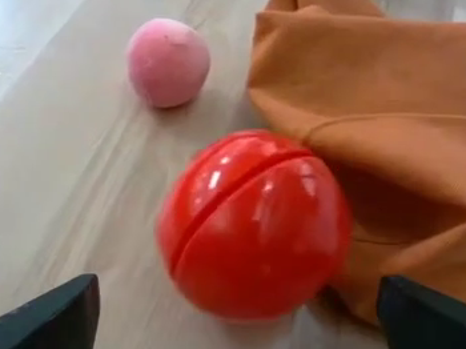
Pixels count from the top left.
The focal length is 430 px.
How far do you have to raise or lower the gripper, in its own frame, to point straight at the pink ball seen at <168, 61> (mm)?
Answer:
It's 57 mm up in the gripper's frame.
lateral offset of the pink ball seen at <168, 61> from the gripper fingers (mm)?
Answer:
Estimate: 26 mm to the left.
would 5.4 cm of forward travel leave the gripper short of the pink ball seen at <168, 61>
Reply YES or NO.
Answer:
YES
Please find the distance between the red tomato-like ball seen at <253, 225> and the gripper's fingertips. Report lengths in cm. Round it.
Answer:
It measures 2 cm.
